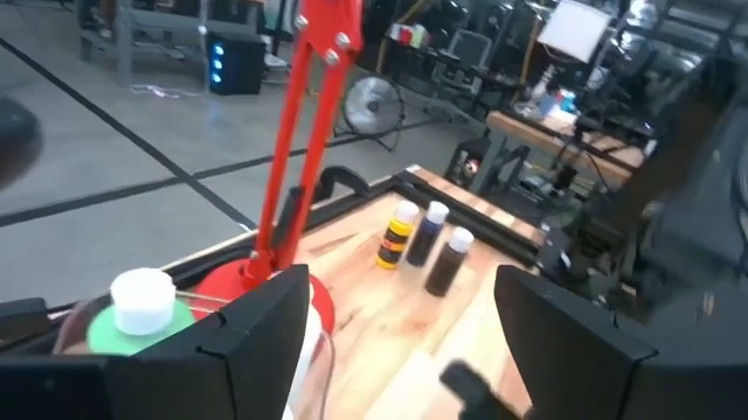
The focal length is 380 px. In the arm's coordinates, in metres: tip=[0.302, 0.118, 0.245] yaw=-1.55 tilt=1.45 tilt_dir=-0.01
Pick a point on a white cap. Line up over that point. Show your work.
White cap: pixel (142, 314)
Spot straight below the gripper: below the picture
Offset right in the picture ≈ -0.103 m
Offset up in the picture ≈ 0.052 m
Picture right, in the arm's axes = (cos(yaw), sin(yaw)) = (cos(-1.55), sin(-1.55)) = (0.021, -1.000)
Picture up, in the arm's axes = (-sin(yaw), cos(yaw)) = (1.000, 0.021)
Move = offset right * picture right + offset up * picture up = -0.103 * (0.021, -1.000) + 0.052 * (1.000, 0.021) = (0.050, 0.104) m
Goal = tip + move = (0.302, 0.118) + (0.050, 0.104) = (0.352, 0.222) m
Distance to move = sqrt(0.050^2 + 0.104^2) = 0.115 m
Already lined up (within 0.02 m)? 0.115 >= 0.02, so no
